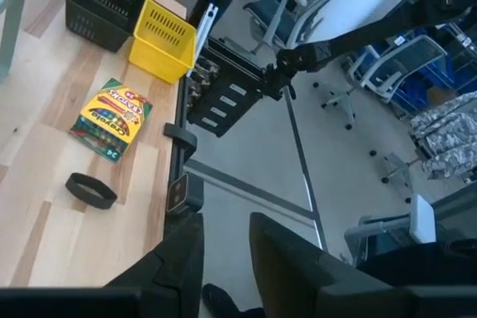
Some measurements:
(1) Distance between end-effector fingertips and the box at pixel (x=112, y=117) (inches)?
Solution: roughly 13.1 inches
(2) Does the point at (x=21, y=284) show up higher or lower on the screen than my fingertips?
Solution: lower
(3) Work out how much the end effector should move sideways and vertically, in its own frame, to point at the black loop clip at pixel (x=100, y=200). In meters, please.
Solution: left by 0.126 meters, down by 0.093 meters
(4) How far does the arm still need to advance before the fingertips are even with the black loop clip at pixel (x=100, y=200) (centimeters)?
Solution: roughly 21.6 centimeters
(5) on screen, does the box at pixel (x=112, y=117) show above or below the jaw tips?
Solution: above
